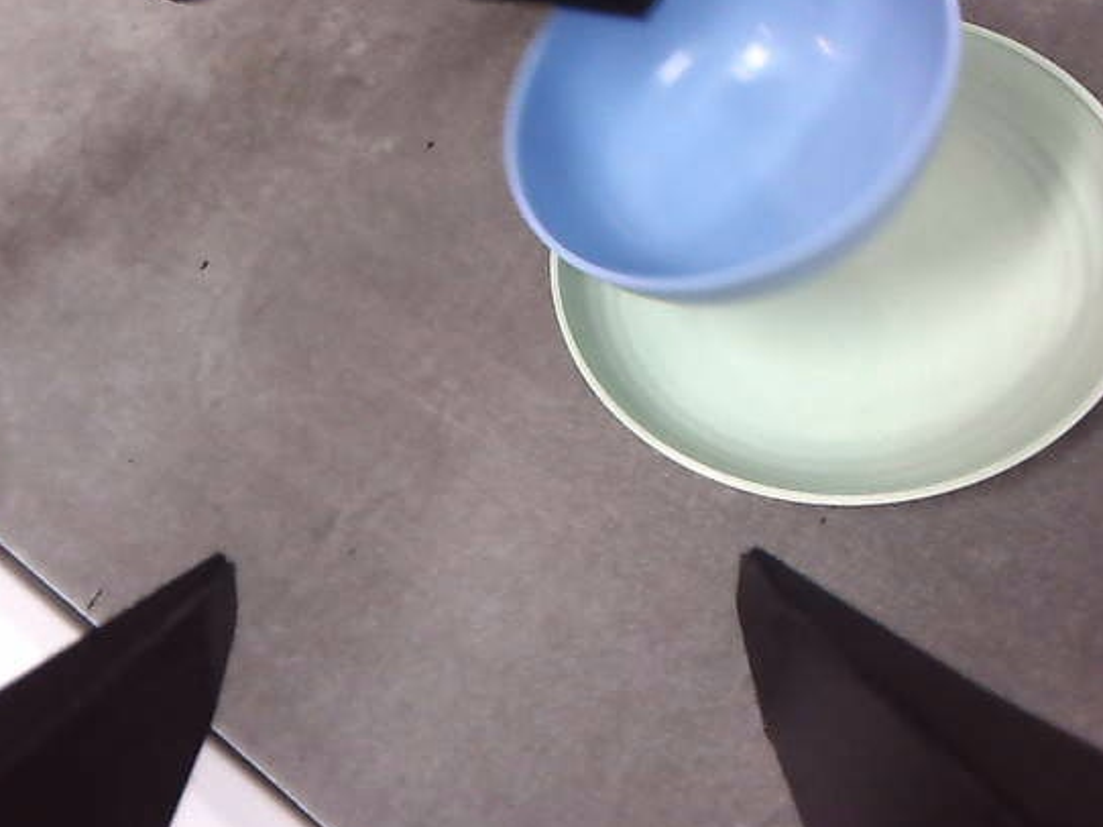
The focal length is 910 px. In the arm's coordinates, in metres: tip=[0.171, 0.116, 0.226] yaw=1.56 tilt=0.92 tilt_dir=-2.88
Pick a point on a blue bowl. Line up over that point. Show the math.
Blue bowl: at (735, 80)
Going straight down, the gripper lands at: (694, 749)
Offset right in the image ~ 0.043 m
Offset up in the image ~ 0.207 m
Image right, in the arm's axes = (cos(yaw), sin(yaw)) = (cos(1.56), sin(1.56)) = (0.011, 1.000)
Image up, in the arm's axes = (-sin(yaw), cos(yaw)) = (-1.000, 0.011)
Move = offset right * image right + offset up * image up = 0.043 * (0.011, 1.000) + 0.207 * (-1.000, 0.011) = (-0.207, 0.045) m
Goal = tip + move = (0.171, 0.116) + (-0.207, 0.045) = (-0.036, 0.161) m
Distance to move = sqrt((-0.207)**2 + 0.045**2) = 0.212 m
Lined up before the move (within 0.02 m)? 0.212 >= 0.02, so no
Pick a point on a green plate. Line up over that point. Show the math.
Green plate: at (918, 367)
Going straight down, the gripper lands at: (694, 749)
Offset right in the image ~ 0.089 m
Offset up in the image ~ 0.120 m
Image right, in the arm's axes = (cos(yaw), sin(yaw)) = (cos(1.56), sin(1.56)) = (0.011, 1.000)
Image up, in the arm's axes = (-sin(yaw), cos(yaw)) = (-1.000, 0.011)
Move = offset right * image right + offset up * image up = 0.089 * (0.011, 1.000) + 0.120 * (-1.000, 0.011) = (-0.119, 0.090) m
Goal = tip + move = (0.171, 0.116) + (-0.119, 0.090) = (0.052, 0.206) m
Distance to move = sqrt((-0.119)**2 + 0.090**2) = 0.149 m
Lined up before the move (within 0.02 m)? 0.149 >= 0.02, so no
